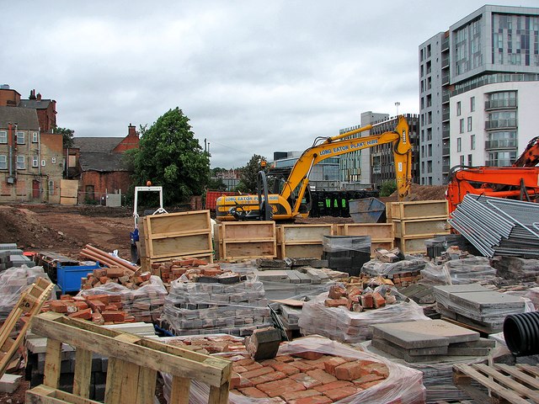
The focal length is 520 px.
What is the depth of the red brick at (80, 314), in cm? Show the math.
Edges: (69, 316), (92, 312)
Actual size ≈ 29.4 cm
Size in pixels = sqrt((92 - 69)^2 + (316 - 312)^2) = 23 px
Distance from the camera = focal length * actual size / size in pixels = 520 * 29.4 / 23 = 664.7 cm
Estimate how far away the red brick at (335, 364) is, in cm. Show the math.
Edges: (340, 357), (326, 372)
Actual size ≈ 19.2 cm
Size in pixels = sqrt((340 - 326)^2 + (372 - 357)^2) = 21 px
Distance from the camera = focal length * actual size / size in pixels = 520 * 19.2 / 21 = 475.4 cm
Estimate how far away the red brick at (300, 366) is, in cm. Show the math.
Edges: (288, 363), (315, 368)
Actual size ≈ 27.6 cm
Size in pixels = sqrt((315 - 288)^2 + (368 - 363)^2) = 27 px
Distance from the camera = focal length * actual size / size in pixels = 520 * 27.6 / 27 = 531.6 cm
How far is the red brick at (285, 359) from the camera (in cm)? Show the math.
Edges: (273, 358), (293, 358)
Actual size ≈ 20.7 cm
Size in pixels = 293 - 273 = 20 px
Distance from the camera = focal length * actual size / size in pixels = 520 * 20.7 / 20 = 538.2 cm
